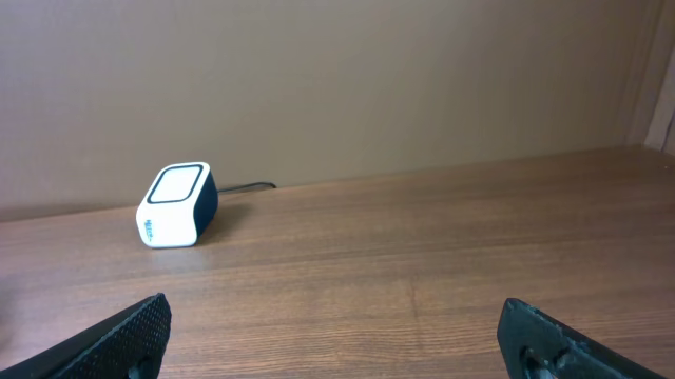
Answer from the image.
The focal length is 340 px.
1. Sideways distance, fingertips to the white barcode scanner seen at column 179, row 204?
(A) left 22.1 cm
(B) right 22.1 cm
(A) left 22.1 cm
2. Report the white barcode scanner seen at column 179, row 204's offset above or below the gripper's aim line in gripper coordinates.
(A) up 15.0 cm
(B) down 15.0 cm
(B) down 15.0 cm
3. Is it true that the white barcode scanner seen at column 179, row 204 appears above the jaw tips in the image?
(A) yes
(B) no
(A) yes
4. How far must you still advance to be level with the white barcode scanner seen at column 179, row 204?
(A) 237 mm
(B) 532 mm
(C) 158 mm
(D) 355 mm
(D) 355 mm
